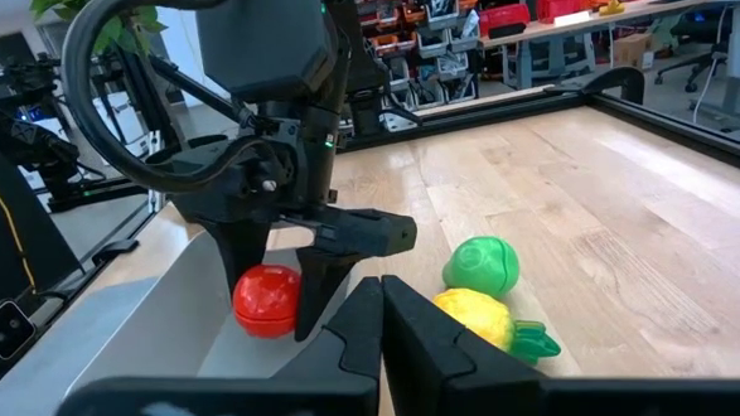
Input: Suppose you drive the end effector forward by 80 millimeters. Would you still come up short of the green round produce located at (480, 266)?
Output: yes
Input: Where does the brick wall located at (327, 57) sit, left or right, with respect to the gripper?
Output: can't see any brick wall
